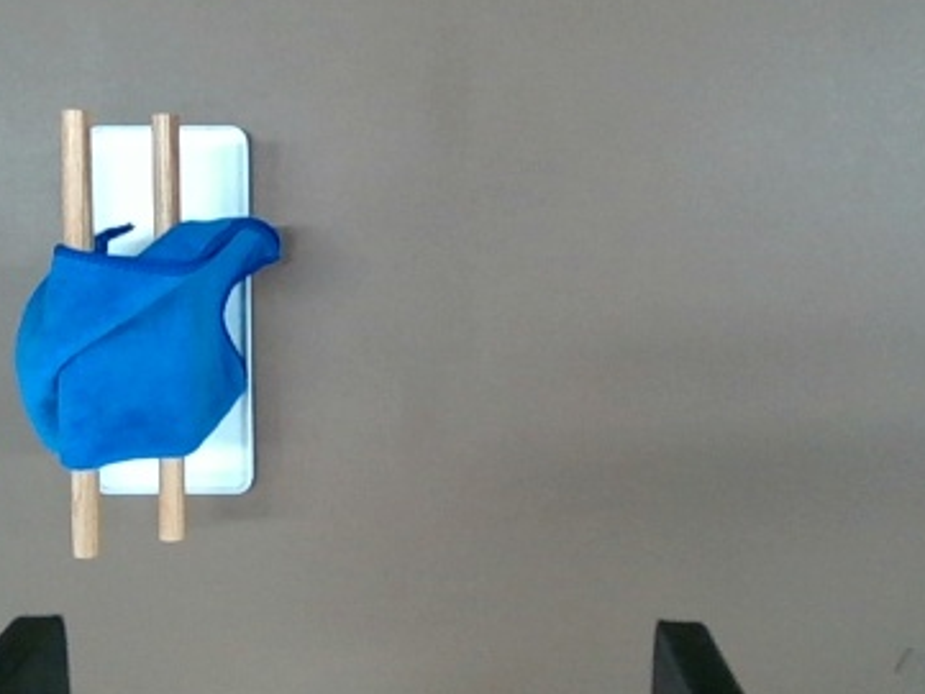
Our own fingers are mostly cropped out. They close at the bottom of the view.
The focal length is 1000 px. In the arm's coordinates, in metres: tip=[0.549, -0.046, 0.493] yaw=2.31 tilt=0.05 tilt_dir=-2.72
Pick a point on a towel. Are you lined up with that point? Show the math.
Towel: pixel (131, 362)
Spot straight below the gripper: (396, 373)
Error right in the picture ≈ -0.138 m
Error up in the picture ≈ 0.022 m
Picture right, in the arm's axes = (cos(yaw), sin(yaw)) = (cos(2.31), sin(2.31)) = (-0.674, 0.739)
Picture up, in the arm's axes = (-sin(yaw), cos(yaw)) = (-0.739, -0.674)
Move = error right × picture right + error up × picture up = -0.138 × (-0.674, 0.739) + 0.022 × (-0.739, -0.674) = (0.077, -0.117) m
Target = tip + move = (0.549, -0.046) + (0.077, -0.117) = (0.626, -0.163) m
Distance to move = √(0.077² + (-0.117)²) = 0.140 m
Lined up (within 0.02 m)? 0.140 ≥ 0.02, so no
